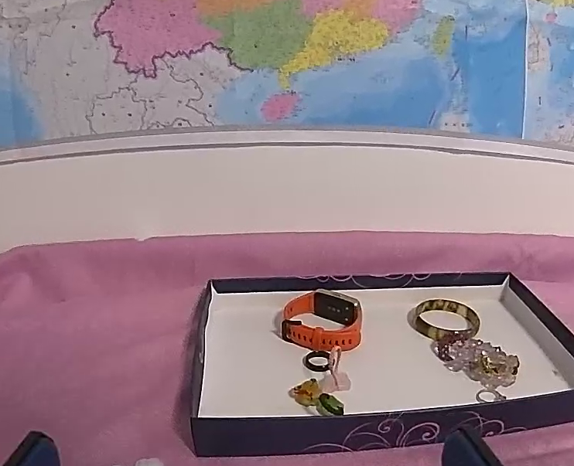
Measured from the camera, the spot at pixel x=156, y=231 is 50.8 centimeters away.
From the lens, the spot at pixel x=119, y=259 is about 48.7 centimeters away.
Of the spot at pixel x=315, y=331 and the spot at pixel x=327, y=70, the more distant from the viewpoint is the spot at pixel x=327, y=70.
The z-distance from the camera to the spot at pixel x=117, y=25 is 43.6 centimeters.
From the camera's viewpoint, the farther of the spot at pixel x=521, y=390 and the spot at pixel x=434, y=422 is the spot at pixel x=521, y=390.
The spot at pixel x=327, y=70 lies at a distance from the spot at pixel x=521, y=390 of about 34.8 centimeters.
